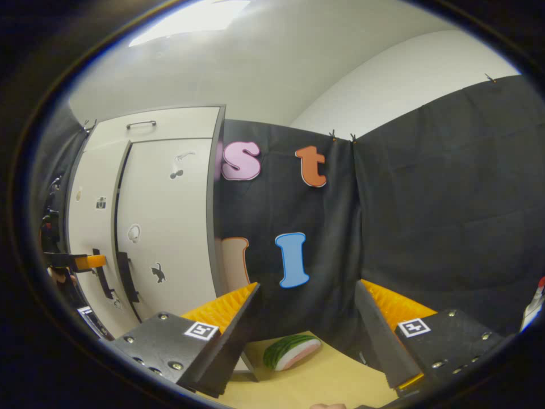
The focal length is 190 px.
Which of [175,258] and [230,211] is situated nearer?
[175,258]

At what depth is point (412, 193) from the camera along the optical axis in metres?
0.650

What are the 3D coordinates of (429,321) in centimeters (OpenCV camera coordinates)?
(7.7, 7.1, 4.8)

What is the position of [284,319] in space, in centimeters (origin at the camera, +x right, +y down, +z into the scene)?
(2.8, 65.8, 75.4)

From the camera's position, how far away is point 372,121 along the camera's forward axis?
0.985 m

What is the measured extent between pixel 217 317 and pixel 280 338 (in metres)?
0.954

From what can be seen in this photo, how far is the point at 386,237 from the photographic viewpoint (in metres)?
0.764

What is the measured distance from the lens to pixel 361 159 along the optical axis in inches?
38.29

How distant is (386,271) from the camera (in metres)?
0.722

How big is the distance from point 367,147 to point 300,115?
4.372 feet

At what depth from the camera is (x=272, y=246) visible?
0.806m

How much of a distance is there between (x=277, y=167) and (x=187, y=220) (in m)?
0.597

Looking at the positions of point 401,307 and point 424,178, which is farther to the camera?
point 424,178

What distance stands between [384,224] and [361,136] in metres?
0.654

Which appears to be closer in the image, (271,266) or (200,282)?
(200,282)

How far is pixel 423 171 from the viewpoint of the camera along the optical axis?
59.4 centimetres

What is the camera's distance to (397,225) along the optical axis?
0.711 meters
